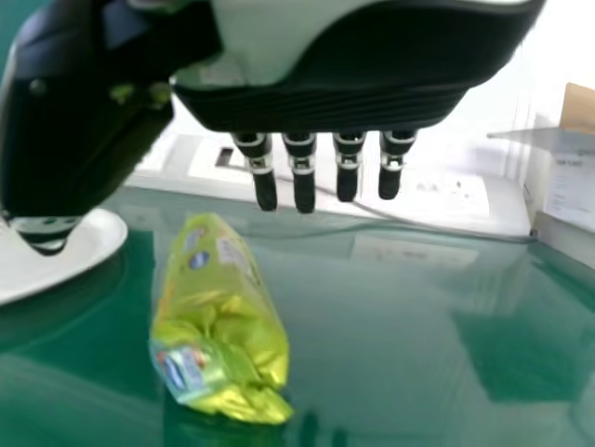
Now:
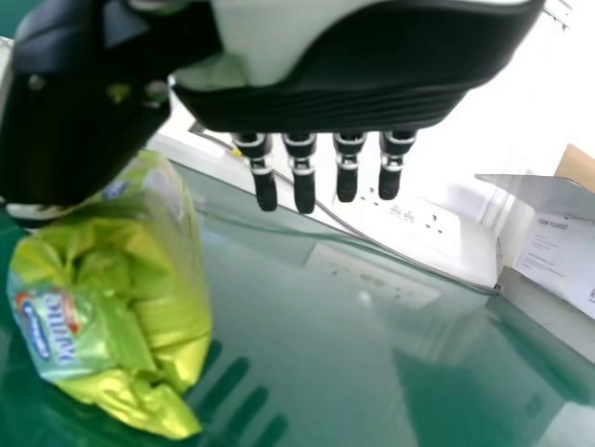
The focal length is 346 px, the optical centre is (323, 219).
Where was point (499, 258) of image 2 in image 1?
[530, 204]
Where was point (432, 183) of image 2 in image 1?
[449, 151]
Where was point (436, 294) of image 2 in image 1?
[476, 254]
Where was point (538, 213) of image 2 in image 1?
[555, 155]
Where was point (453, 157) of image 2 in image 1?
[462, 122]
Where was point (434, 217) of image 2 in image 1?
[458, 183]
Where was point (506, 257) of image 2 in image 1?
[536, 202]
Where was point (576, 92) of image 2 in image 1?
[564, 28]
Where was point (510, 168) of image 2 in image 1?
[519, 117]
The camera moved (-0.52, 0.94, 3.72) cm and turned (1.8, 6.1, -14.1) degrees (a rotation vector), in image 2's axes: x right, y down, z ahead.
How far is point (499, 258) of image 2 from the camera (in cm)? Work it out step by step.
Same point in image 1: (530, 204)
Lens distortion: too large to triangulate
Depth by eye ≈ 56.7 cm
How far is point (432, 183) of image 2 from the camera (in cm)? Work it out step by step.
Same point in image 1: (449, 151)
Lens distortion: too large to triangulate
Depth by eye ≈ 57.3 cm
